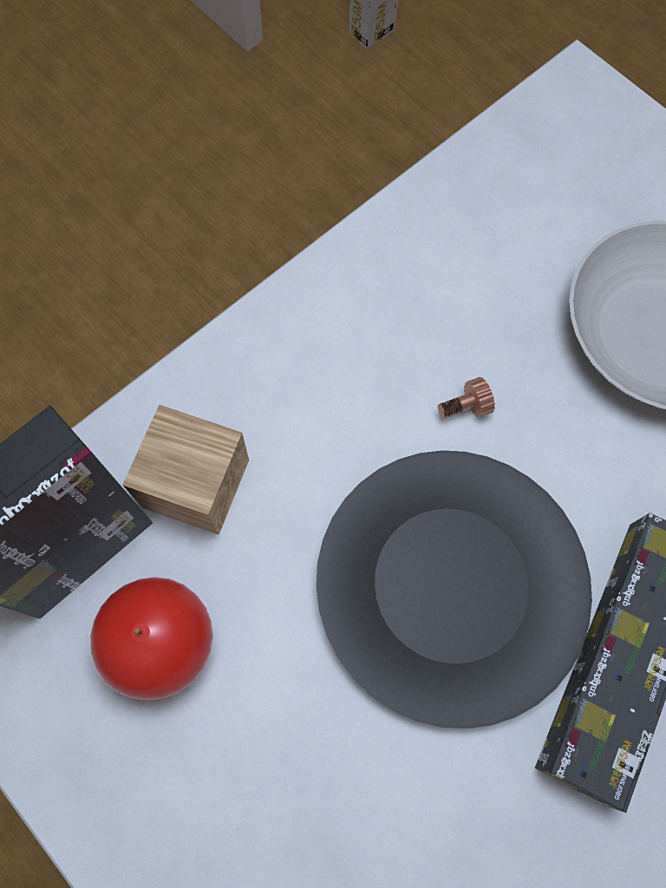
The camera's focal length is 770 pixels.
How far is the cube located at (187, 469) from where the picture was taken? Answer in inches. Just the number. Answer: 19.9
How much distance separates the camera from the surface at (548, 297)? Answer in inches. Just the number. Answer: 24.5
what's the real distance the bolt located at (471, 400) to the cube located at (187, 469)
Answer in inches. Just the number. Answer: 8.4
